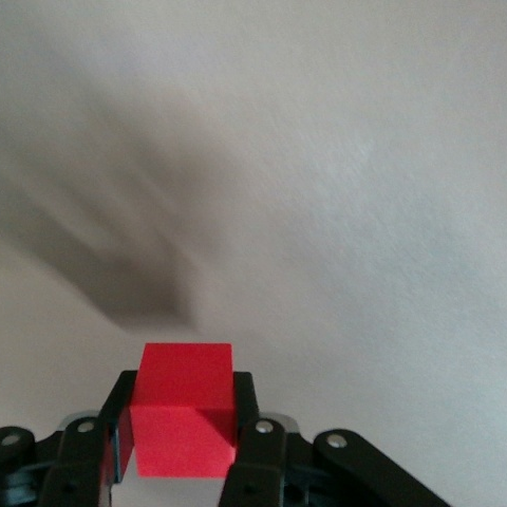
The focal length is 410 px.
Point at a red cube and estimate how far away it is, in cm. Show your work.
Pixel: (183, 407)
Endpoints: (183, 343), (183, 476)
Apparent size = 476 − 343 = 133 px
True size ≈ 4.6 cm
Distance = focal length × true size / apparent size = 410 × 4.6 / 133 = 14.2 cm
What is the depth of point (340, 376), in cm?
22.2
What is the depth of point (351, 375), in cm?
22.2
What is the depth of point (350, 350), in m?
0.213
